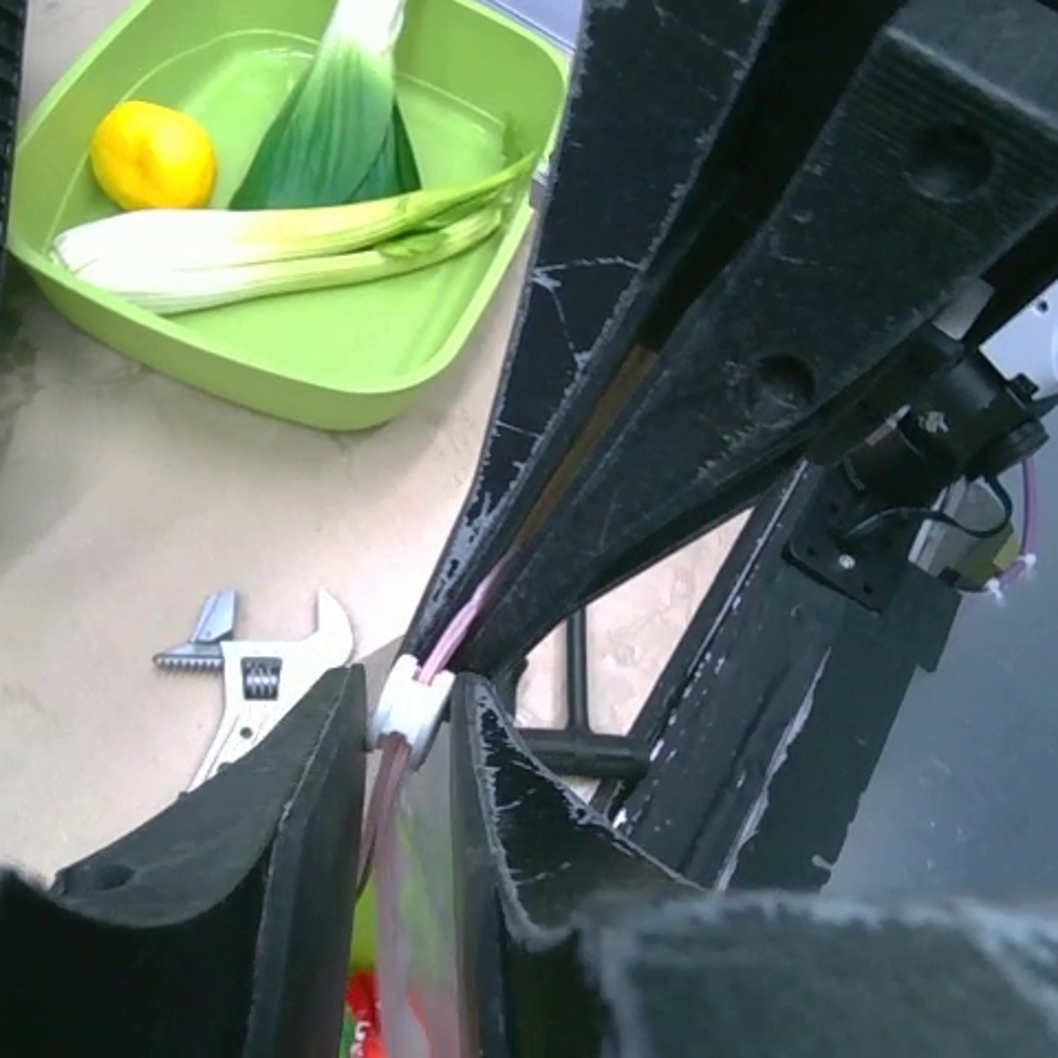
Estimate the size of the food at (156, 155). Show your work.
Physical size ≈ 7.2 cm
Edges: (91, 155), (214, 155)
Apparent size = 214 − 91 = 123 px
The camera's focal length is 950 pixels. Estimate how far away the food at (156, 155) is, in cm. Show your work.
Depth = focal length × physical size / apparent size = 950 × 7.2 / 123 = 55.6 cm
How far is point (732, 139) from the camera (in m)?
0.107
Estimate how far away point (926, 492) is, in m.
0.585
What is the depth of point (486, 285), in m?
0.547
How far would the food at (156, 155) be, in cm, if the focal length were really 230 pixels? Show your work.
Depth = focal length × physical size / apparent size = 230 × 7.2 / 123 = 13.5 cm
